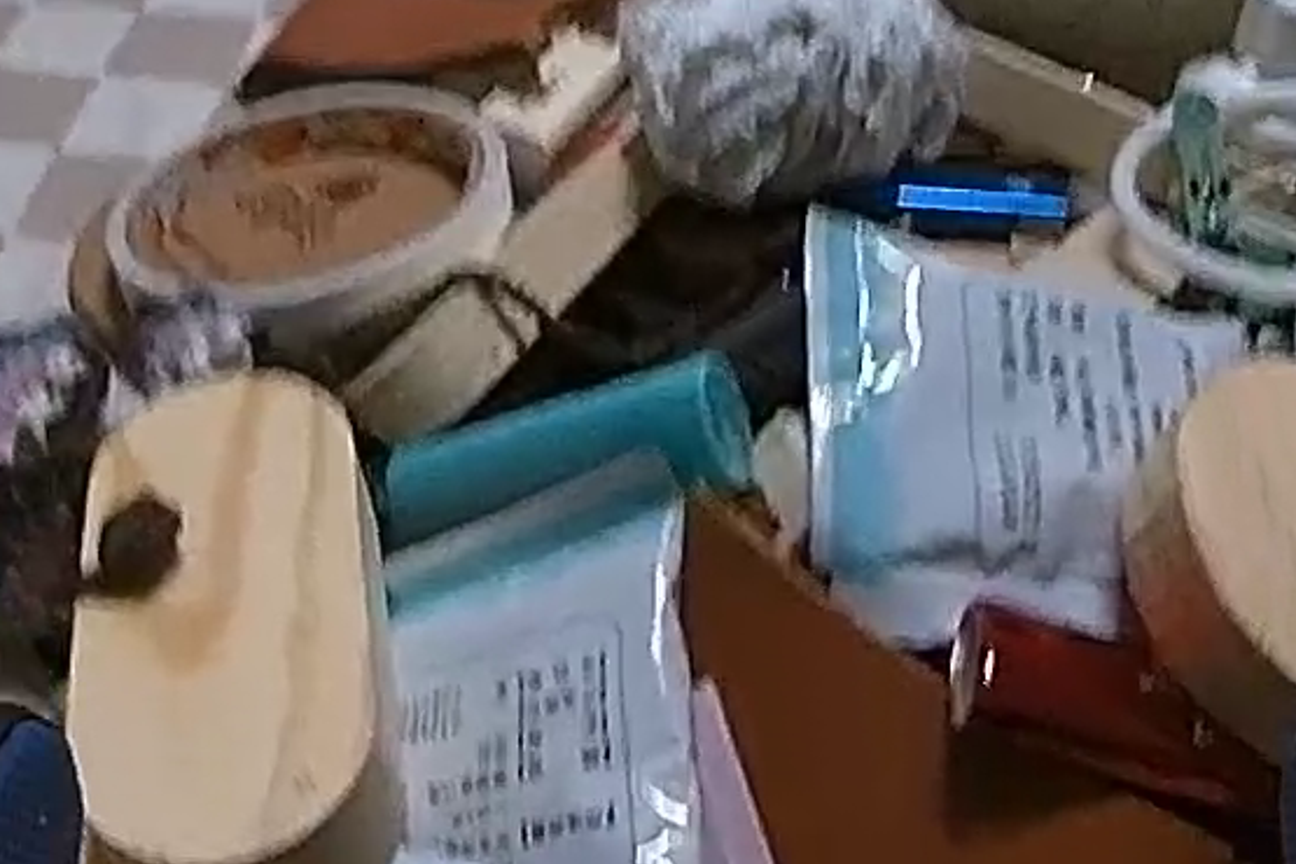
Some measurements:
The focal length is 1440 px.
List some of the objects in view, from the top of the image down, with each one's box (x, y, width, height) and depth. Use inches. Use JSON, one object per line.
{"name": "white medicine packet", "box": [806, 208, 443, 441], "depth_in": 8.3}
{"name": "teal cylindrical tube", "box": [378, 353, 374, 193], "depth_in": 8.2}

